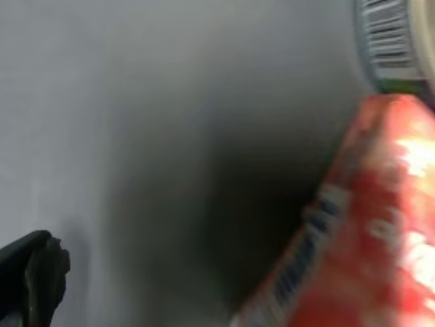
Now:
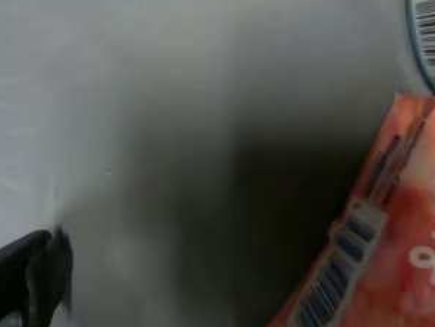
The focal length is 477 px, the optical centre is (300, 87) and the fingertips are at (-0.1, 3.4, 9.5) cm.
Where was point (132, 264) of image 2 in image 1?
[119, 256]
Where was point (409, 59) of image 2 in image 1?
[358, 62]
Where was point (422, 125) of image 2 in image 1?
[379, 119]
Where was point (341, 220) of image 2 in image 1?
[313, 204]
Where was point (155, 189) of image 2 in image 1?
[139, 185]
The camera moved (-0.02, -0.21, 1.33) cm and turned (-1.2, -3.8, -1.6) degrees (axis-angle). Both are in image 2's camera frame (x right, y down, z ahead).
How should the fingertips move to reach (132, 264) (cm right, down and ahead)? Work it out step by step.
In image 1: (119, 256)
Lens distortion: small
Corrected for the turn = (119, 256) rotated by (1.2, 3.8, 1.6) degrees = (151, 237)
Shift in y = 237 - 264 = -27 px
Pixels from centre = 237 - 87 = 150 px
Depth = (focal length * move down - pixels from centre * move ahead) / shift = (477 * (-0.21) - 150 * 1.33) / (-27) = (-100.17 - 199.5) / (-27) = -299.67 / (-27) = 11.1 cm
Right of the camera = (x - centre x) * depth / focal length = (132 - 300) * 11.1 / 477 = -3.9 cm
Down from the camera = (y - centre y) * depth / focal length = (264 - 87) * 11.1 / 477 = 4.1 cm
From the fingertips = (right, down, depth) - fingertips = (-3.9, 4.1, 11.1) - (-0.1, 3.4, 9.5) = (-3.8, 0.7, 1.6) cm
Between the fingers? maybe
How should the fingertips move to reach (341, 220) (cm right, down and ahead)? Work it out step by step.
In image 1: (313, 204)
Lens distortion: small
Corrected for the turn = (313, 204) rotated by (1.2, 3.8, 1.6) degrees = (341, 195)
Shift in y = 195 - 220 = -25 px
Pixels from centre = 195 - 87 = 108 px
Depth = (focal length * move down - pixels from centre * move ahead) / shift = (477 * (-0.21) - 108 * 1.33) / (-25) = (-100.17 - 143.64) / (-25) = -243.81 / (-25) = 9.8 cm
Right of the camera = (x - centre x) * depth / focal length = (341 - 300) * 9.8 / 477 = 0.8 cm
Down from the camera = (y - centre y) * depth / focal length = (220 - 87) * 9.8 / 477 = 2.7 cm
From the fingertips = (right, down, depth) - fingertips = (0.8, 2.7, 9.8) - (-0.1, 3.4, 9.5) = (0.9, -0.7, 0.3) cm
Between the fingers? yes
